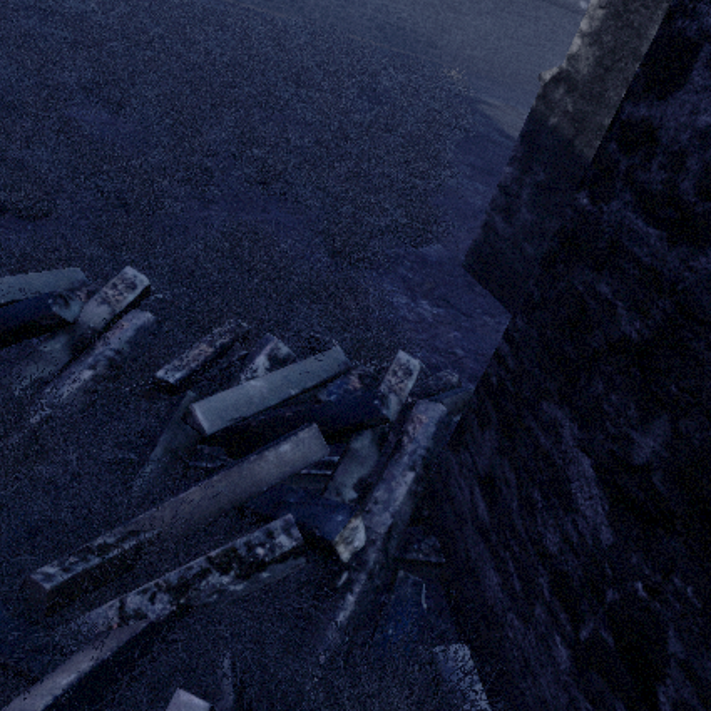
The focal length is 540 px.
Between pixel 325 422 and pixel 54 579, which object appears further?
pixel 325 422

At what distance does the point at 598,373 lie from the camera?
1.98 metres

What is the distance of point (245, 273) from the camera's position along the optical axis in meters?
4.64

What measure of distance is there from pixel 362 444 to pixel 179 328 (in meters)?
1.53

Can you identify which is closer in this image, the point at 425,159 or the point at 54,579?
the point at 54,579

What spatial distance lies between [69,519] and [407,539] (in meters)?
1.76

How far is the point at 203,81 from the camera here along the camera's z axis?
27.3 feet

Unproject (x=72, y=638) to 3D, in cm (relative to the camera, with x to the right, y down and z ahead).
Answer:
(-108, 109, 211)

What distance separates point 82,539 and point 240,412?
101 centimetres

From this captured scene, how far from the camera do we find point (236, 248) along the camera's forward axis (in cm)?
491

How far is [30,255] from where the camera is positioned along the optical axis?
166 inches

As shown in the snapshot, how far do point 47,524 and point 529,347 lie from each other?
2.40m

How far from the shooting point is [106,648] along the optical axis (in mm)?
2081

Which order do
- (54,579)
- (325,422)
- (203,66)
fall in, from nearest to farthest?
1. (54,579)
2. (325,422)
3. (203,66)

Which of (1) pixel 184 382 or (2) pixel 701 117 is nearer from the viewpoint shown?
(2) pixel 701 117

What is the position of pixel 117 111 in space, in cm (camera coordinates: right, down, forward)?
(-305, -316, 736)

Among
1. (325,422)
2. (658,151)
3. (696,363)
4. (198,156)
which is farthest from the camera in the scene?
(198,156)

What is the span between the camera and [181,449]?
315cm

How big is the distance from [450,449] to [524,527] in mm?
809

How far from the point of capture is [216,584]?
91.3 inches

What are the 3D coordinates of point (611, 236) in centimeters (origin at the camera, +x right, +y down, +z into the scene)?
(97, -45, 197)

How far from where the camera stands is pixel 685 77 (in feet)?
5.61

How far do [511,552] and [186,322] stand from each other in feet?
8.92
